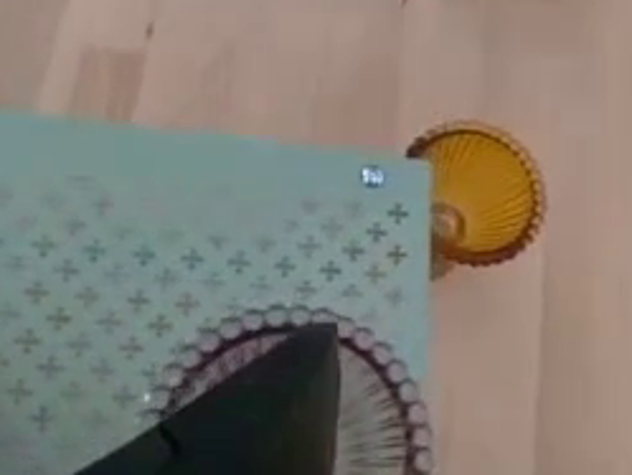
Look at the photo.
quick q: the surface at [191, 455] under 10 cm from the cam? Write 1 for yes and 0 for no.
1
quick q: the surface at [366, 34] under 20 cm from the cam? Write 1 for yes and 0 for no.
0
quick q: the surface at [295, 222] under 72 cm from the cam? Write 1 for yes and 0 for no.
1
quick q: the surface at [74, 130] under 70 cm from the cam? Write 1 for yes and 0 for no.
1
